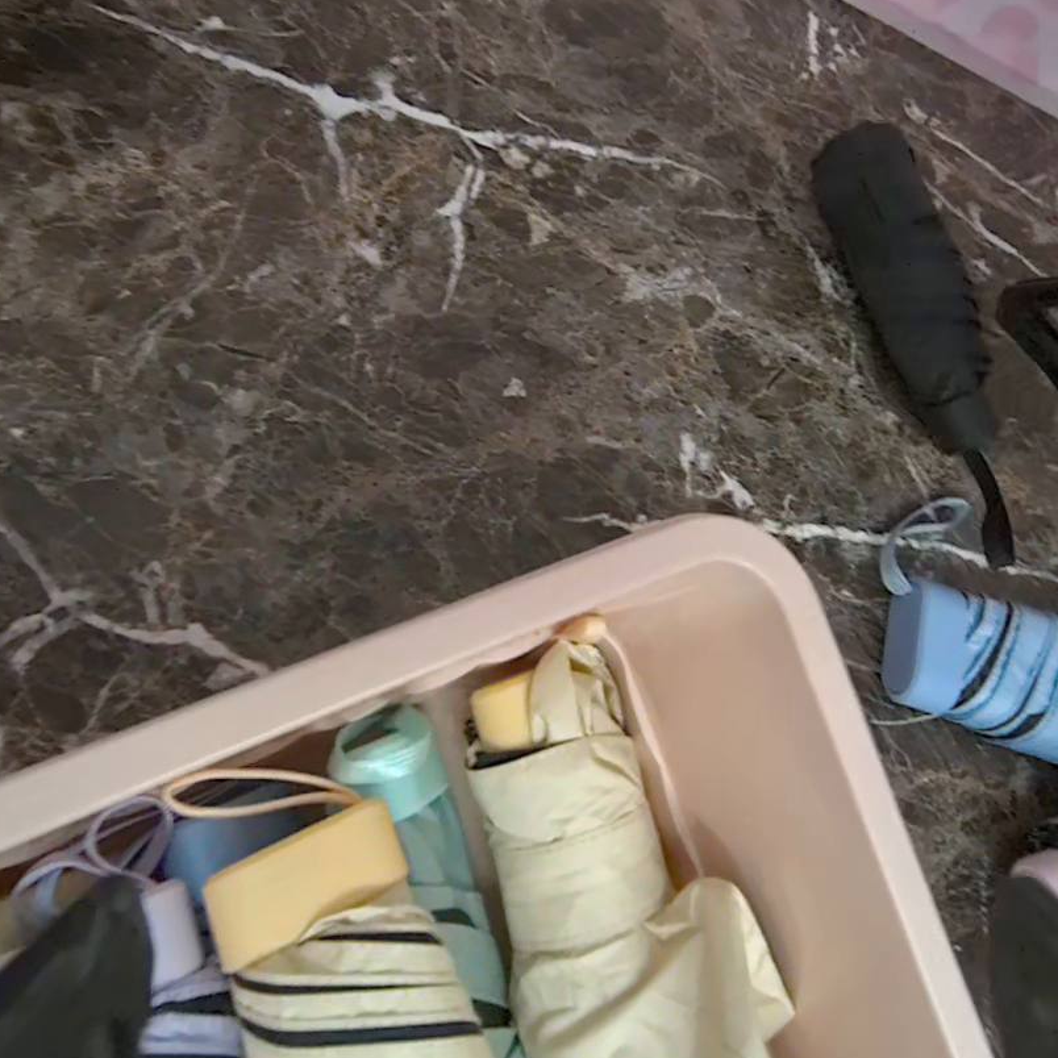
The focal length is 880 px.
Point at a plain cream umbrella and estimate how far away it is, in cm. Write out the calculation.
Location: (642, 987)
Opposite edges: (512, 962), (747, 903)
Size in pixels = √((747 - 512)² + (962 - 903)²) = 242 px
Real size ≈ 7.9 cm
Distance = focal length × real size / size in pixels = 880 × 7.9 / 242 = 28.7 cm
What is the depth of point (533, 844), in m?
0.289
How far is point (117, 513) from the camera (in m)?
0.320
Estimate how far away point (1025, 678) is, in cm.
38.7
